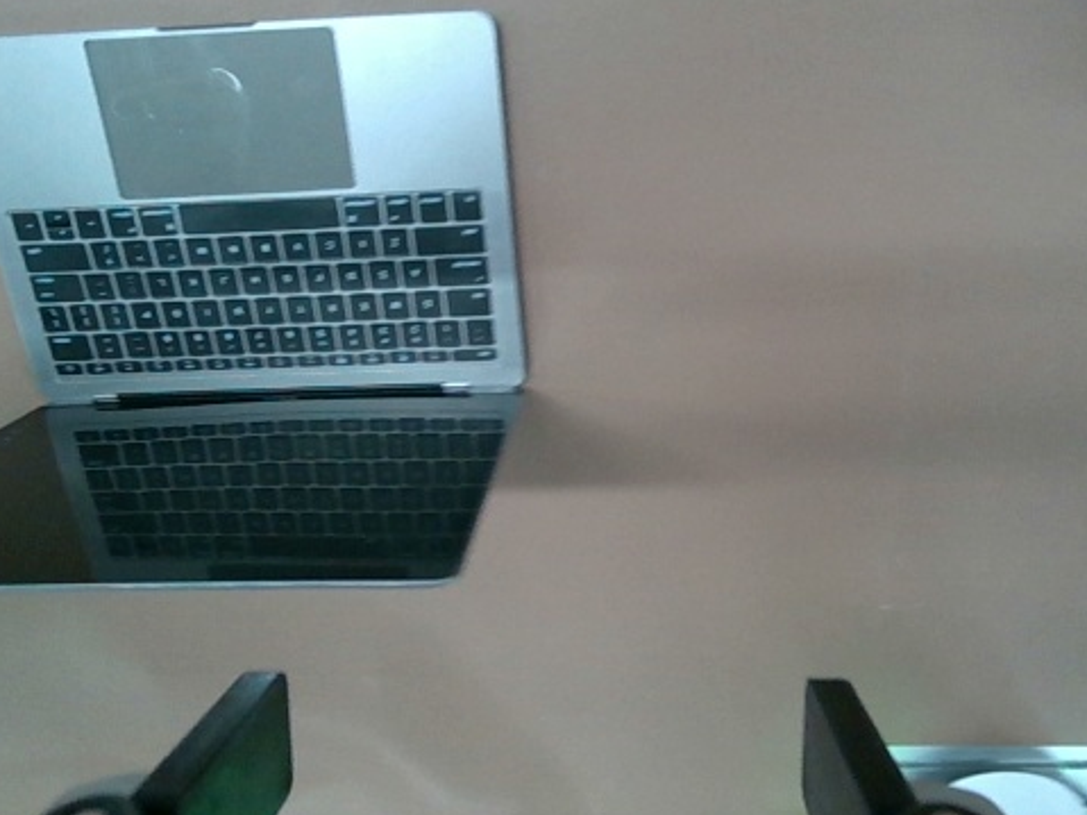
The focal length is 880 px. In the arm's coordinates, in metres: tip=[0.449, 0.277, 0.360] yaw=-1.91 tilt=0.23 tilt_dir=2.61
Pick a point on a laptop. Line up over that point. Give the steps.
Laptop: at (250, 221)
Spot straight below the gripper: (613, 269)
Gap right in the picture ≈ -0.206 m
Gap up in the picture ≈ 0.031 m
Picture right, in the arm's axes = (cos(yaw), sin(yaw)) = (cos(-1.91), sin(-1.91)) = (-0.333, -0.943)
Picture up, in the arm's axes = (-sin(yaw), cos(yaw)) = (0.943, -0.333)
Move = gap right · picture right + gap up · picture up = -0.206 · (-0.333, -0.943) + 0.031 · (0.943, -0.333) = (0.098, 0.184) m
New position = tip + move = (0.449, 0.277) + (0.098, 0.184) = (0.547, 0.461) m
Distance to move = √(0.098² + 0.184²) = 0.208 m
Lined up to begin with (within 0.02 m)? 0.208 ≥ 0.02, so no
